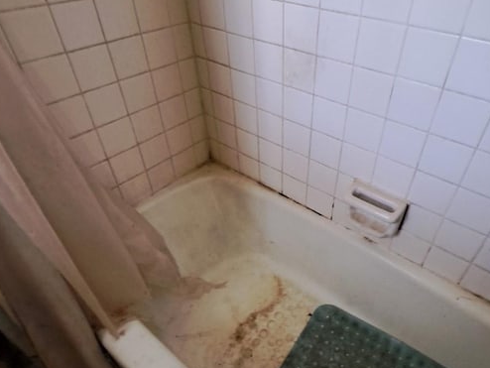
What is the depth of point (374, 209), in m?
1.061
